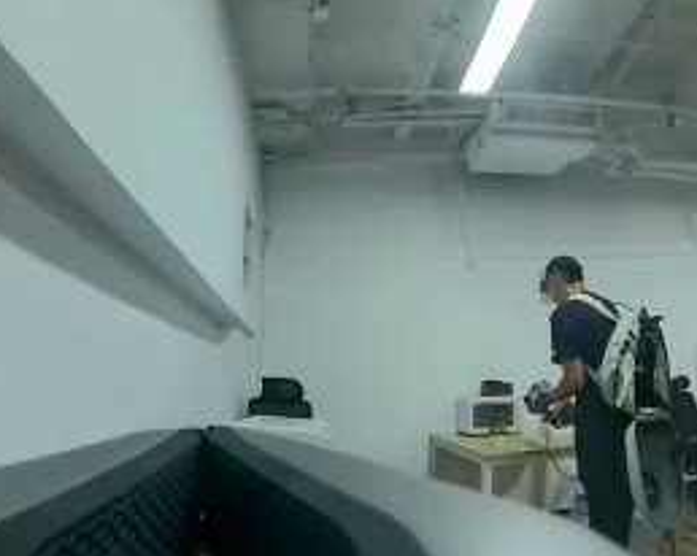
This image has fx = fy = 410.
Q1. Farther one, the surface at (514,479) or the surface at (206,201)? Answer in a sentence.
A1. My answer is the surface at (514,479).

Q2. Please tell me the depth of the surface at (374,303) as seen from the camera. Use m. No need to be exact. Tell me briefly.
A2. Maybe 3.3 m.

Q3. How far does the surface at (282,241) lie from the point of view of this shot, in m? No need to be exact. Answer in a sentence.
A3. It's 3.4 m away.

